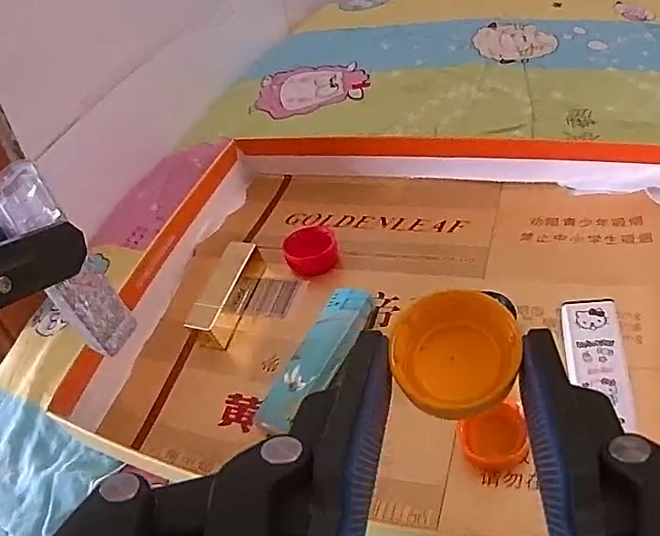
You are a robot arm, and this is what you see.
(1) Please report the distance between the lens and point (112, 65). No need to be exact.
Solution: I'd say 410 mm.
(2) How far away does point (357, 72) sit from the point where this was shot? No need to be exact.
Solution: Somewhere near 500 mm.
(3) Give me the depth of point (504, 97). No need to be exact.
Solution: 401 mm, roughly.
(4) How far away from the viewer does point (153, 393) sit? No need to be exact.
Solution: Approximately 276 mm.
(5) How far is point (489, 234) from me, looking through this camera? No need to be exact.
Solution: Roughly 294 mm.
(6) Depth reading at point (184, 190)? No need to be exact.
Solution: I'd say 409 mm.
